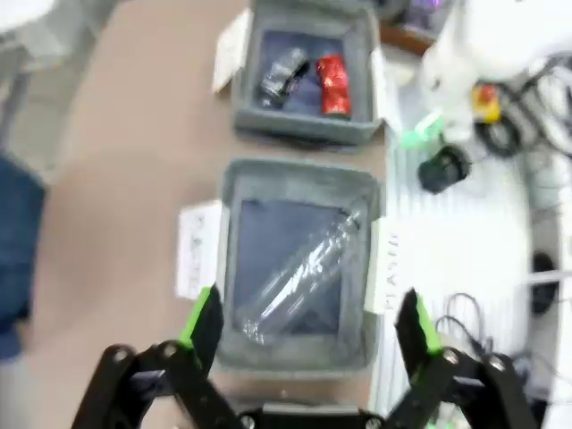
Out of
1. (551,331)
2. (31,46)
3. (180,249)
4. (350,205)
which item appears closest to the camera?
(180,249)

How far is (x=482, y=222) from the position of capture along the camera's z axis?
2.273 ft

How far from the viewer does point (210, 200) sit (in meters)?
0.500

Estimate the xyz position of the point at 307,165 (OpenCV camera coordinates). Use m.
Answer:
(0.029, -0.071, 0.424)

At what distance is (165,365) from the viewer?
8.9 cm

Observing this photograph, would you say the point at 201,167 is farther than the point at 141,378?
Yes

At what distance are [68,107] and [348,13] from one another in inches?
63.27

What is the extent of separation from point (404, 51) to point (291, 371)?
1.881 meters

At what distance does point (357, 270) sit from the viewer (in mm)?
483

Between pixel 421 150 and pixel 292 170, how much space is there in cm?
41.6

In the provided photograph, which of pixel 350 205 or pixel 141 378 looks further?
pixel 350 205

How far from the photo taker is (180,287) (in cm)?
43.0

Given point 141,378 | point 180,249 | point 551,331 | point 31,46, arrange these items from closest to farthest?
point 141,378
point 180,249
point 551,331
point 31,46

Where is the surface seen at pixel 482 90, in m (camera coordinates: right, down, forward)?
(0.494, -0.324, 0.668)

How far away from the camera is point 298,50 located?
51.2 cm

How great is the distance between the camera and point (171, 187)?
499mm

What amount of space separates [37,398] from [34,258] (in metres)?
0.270

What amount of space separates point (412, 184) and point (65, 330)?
2.468 feet

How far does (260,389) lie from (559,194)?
825mm

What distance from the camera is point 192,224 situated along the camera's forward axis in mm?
429

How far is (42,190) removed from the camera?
53.9cm

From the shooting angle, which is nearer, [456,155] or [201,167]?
[201,167]

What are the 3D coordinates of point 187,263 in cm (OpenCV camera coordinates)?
(-13.5, 6.0, 42.6)
